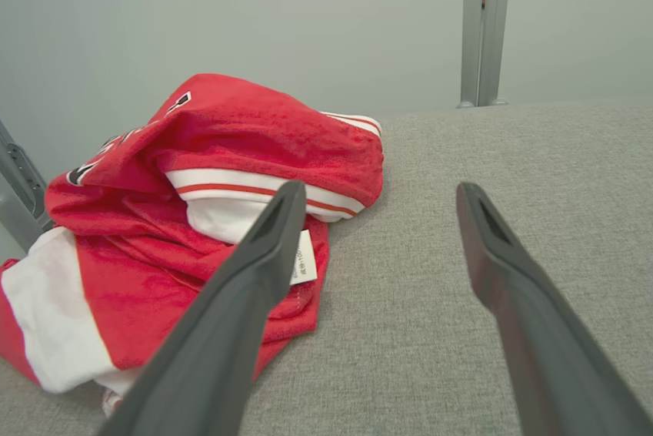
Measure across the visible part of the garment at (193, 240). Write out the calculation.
True span ≈ 18.0 cm
Endpoints: (88, 380), (299, 102)
Apparent span = √((299 - 88)² + (380 - 102)²) = 349 px
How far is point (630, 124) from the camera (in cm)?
35.5
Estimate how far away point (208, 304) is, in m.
0.07
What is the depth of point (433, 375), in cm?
18.1
